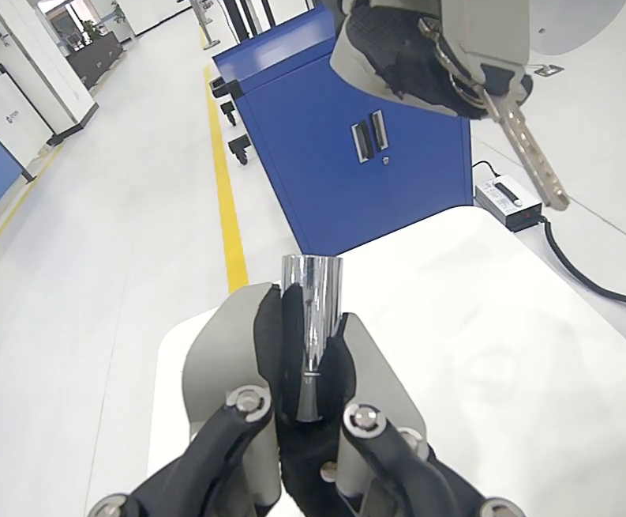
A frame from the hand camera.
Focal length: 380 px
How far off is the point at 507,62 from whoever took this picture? 0.10 m
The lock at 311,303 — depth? 0.11 m
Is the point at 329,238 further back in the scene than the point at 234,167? nope
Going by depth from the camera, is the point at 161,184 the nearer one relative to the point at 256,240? nope
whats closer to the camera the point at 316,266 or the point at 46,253 the point at 316,266
